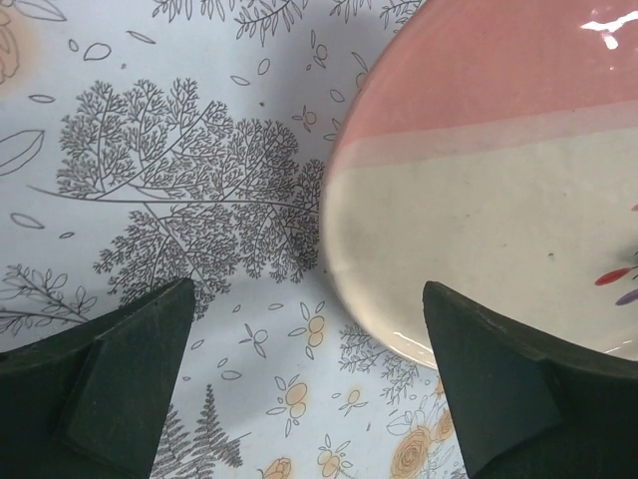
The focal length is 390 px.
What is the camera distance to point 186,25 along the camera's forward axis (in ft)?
0.444

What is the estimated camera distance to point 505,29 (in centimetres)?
11.7

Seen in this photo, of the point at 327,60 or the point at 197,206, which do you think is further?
the point at 327,60

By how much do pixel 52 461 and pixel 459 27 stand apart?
0.147 m

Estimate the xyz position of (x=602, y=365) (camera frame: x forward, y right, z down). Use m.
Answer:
(0.072, 0.054, 0.023)

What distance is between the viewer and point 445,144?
14.2 cm

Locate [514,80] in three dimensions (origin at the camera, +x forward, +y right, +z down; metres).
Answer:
(0.128, 0.067, -0.054)

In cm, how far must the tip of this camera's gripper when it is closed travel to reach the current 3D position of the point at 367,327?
4.9

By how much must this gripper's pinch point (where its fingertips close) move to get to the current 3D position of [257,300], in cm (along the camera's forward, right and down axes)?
(2.4, -2.2, 0.7)

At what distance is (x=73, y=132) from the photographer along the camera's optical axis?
12.2 cm

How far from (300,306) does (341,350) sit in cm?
4.1

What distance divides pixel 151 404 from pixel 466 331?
0.305ft

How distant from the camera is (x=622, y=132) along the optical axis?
140mm

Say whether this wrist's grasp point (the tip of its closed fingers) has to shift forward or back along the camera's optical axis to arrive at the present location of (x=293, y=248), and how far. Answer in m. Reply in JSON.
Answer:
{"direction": "forward", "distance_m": 0.030}

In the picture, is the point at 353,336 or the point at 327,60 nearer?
the point at 327,60

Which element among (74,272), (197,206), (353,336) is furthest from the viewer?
(353,336)

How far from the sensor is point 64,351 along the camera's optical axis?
0.263ft

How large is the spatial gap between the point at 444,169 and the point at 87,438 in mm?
137

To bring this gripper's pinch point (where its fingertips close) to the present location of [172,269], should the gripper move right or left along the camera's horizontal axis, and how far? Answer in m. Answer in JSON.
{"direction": "left", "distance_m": 0.051}

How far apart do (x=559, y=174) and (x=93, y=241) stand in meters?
0.173

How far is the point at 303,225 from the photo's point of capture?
0.180 meters

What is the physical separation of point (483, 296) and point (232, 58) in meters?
0.149

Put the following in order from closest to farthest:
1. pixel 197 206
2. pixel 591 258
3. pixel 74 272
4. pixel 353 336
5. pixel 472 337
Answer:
pixel 472 337
pixel 74 272
pixel 197 206
pixel 591 258
pixel 353 336

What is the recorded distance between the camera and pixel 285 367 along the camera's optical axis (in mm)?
190

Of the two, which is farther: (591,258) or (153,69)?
(591,258)

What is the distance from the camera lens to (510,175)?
0.494ft

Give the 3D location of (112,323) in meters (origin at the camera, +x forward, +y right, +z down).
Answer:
(0.099, -0.051, 0.020)
